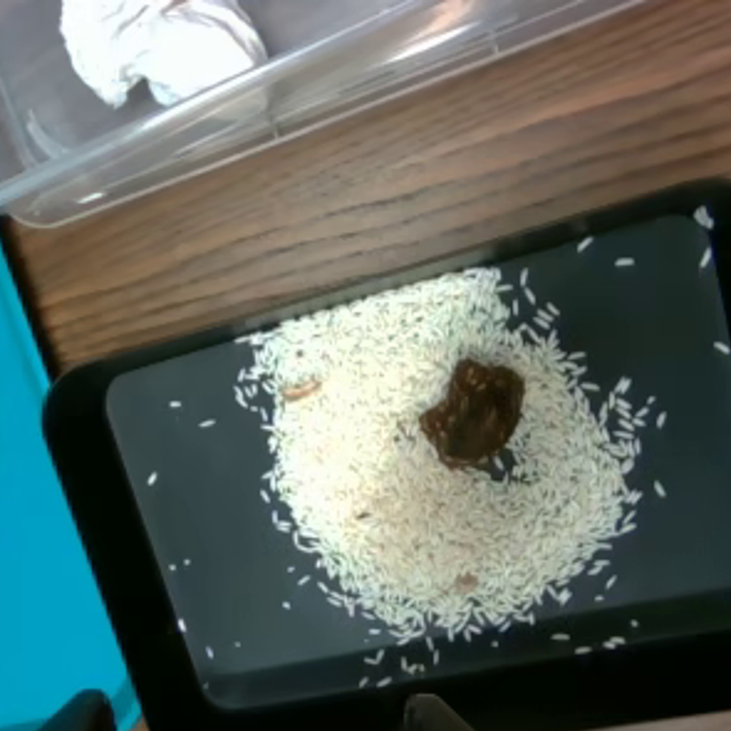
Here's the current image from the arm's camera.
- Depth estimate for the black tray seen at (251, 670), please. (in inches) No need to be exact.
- 15 in
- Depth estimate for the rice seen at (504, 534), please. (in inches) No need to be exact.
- 13 in
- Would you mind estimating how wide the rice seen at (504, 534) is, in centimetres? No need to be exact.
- 13 cm
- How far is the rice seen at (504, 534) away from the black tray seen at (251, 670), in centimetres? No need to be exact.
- 13 cm
